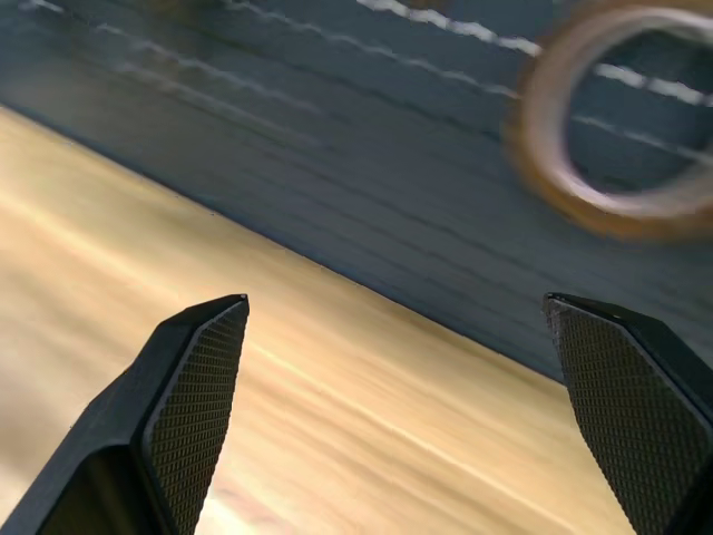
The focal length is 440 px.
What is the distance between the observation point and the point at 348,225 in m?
0.33

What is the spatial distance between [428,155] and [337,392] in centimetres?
16.1

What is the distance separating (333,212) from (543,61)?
168 mm

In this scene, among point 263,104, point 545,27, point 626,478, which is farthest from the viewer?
point 263,104

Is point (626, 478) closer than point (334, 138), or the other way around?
point (626, 478)

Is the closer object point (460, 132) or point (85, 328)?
point (460, 132)

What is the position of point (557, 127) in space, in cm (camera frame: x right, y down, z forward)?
(10.2, -6.8, 21.6)

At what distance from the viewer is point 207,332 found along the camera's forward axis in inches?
3.12

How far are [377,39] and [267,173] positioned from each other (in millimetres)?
136

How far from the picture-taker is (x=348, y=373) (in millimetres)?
300

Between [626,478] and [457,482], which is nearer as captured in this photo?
[626,478]

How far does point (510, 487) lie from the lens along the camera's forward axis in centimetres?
25.8

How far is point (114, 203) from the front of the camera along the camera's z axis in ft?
1.29

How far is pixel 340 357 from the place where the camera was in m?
0.31

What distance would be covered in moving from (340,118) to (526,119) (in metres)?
0.11

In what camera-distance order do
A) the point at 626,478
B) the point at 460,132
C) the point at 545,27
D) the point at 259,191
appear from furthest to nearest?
1. the point at 259,191
2. the point at 460,132
3. the point at 545,27
4. the point at 626,478

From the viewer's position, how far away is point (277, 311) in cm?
32.9

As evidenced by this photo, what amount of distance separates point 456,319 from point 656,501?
26.6 centimetres

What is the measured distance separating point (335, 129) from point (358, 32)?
0.06 meters

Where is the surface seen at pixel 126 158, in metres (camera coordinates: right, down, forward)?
(-0.214, -0.102, 0.416)

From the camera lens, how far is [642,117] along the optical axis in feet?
0.66

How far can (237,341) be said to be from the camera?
0.321 feet

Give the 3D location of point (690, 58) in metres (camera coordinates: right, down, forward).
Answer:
(0.138, -0.085, 0.178)
